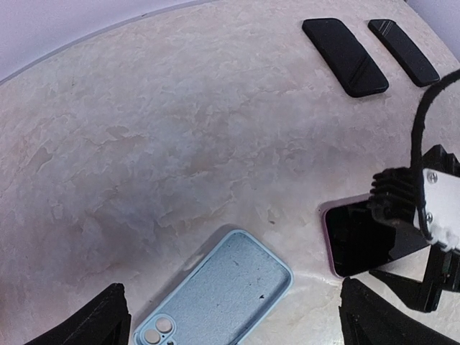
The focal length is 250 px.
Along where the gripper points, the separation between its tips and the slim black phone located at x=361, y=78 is 25.6 centimetres.
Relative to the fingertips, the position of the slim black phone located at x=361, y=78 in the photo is higher.
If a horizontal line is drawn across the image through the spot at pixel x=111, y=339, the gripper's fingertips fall above it.
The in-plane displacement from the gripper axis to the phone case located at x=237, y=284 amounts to 0.5 centimetres to the right and 9.9 centimetres down.
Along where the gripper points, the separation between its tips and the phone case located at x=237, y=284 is 8.8 centimetres.
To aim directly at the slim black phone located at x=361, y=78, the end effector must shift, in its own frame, up.
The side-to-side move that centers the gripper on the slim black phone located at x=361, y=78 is 17.6 centimetres to the right.
